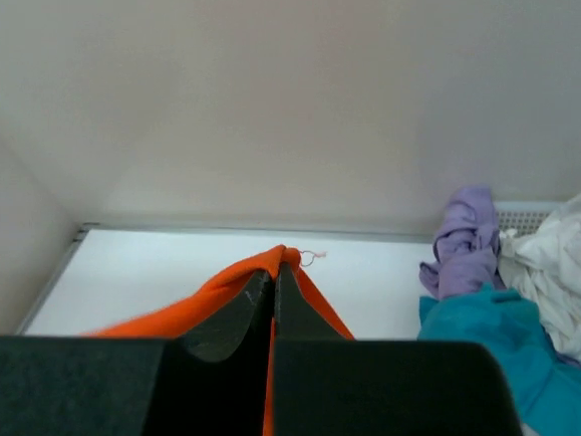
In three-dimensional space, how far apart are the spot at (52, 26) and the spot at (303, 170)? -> Around 46.2 cm.
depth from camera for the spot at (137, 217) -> Its depth is about 98.6 cm.
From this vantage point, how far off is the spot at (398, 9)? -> Maybe 48.4 cm.
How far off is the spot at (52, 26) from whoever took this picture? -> Estimated at 59.5 cm.
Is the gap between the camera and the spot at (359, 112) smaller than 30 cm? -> No.
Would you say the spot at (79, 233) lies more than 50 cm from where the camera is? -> Yes.
